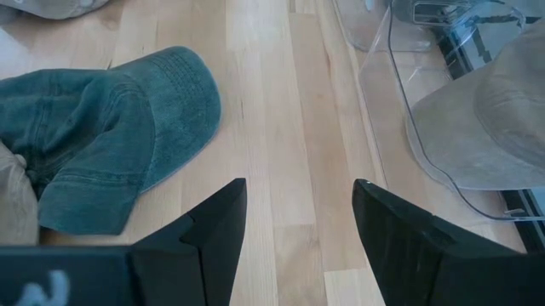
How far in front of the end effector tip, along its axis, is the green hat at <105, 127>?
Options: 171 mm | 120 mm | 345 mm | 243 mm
171 mm
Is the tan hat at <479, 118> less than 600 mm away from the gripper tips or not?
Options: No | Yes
Yes
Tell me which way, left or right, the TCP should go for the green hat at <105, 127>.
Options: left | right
left
